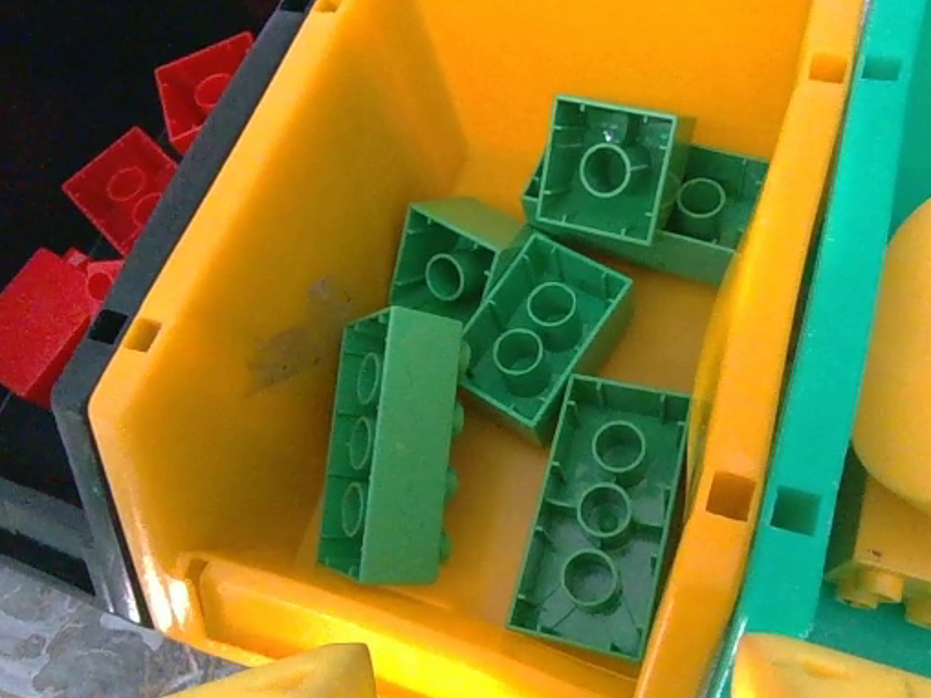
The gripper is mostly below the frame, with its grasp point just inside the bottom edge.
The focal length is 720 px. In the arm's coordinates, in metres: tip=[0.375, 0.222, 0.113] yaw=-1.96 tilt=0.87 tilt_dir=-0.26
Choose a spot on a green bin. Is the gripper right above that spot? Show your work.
Green bin: at (875, 204)
Where the gripper would land: (592, 688)
Offset right in the picture ≈ 0.056 m
Offset up in the picture ≈ 0.076 m
Picture right, in the arm's axes = (cos(yaw), sin(yaw)) = (cos(-1.96), sin(-1.96)) = (-0.379, -0.925)
Picture up, in the arm's axes = (-sin(yaw), cos(yaw)) = (0.925, -0.379)
Move = offset right · picture right + offset up · picture up = 0.056 · (-0.379, -0.925) + 0.076 · (0.925, -0.379) = (0.049, -0.081) m
Goal = tip + move = (0.375, 0.222) + (0.049, -0.081) = (0.424, 0.141) m
Length of the move = √(0.049² + (-0.081)²) = 0.095 m
Lined up (within 0.02 m)? 0.095 ≥ 0.02, so no
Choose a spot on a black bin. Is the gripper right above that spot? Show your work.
Black bin: at (68, 39)
Where the gripper would land: (592, 688)
Offset right in the picture ≈ -0.157 m
Offset up in the picture ≈ 0.194 m
Picture right, in the arm's axes = (cos(yaw), sin(yaw)) = (cos(-1.96), sin(-1.96)) = (-0.379, -0.925)
Picture up, in the arm's axes = (-sin(yaw), cos(yaw)) = (0.925, -0.379)
Move = offset right · picture right + offset up · picture up = -0.157 · (-0.379, -0.925) + 0.194 · (0.925, -0.379) = (0.239, 0.072) m
Goal = tip + move = (0.375, 0.222) + (0.239, 0.072) = (0.614, 0.294) m
Length of the move = √(0.239² + 0.072²) = 0.250 m
Lined up (within 0.02 m)? 0.250 ≥ 0.02, so no
